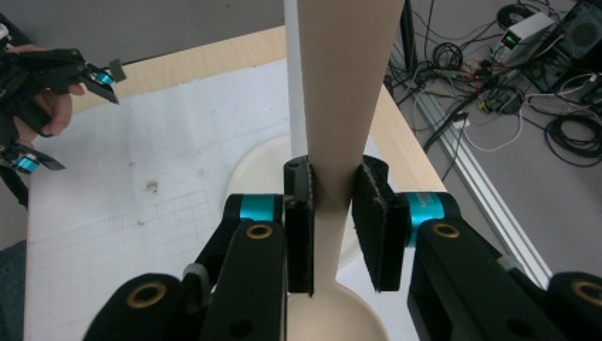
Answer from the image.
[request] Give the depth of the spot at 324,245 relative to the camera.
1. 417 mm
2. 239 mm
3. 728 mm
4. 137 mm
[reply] 4. 137 mm
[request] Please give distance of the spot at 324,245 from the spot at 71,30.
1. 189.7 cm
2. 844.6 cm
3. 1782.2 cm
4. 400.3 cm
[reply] 1. 189.7 cm
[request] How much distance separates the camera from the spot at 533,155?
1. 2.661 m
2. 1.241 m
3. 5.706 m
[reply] 2. 1.241 m
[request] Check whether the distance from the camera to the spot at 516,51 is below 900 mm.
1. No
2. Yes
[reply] 1. No
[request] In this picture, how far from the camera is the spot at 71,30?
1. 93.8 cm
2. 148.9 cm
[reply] 2. 148.9 cm
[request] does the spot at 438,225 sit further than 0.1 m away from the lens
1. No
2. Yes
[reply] 1. No
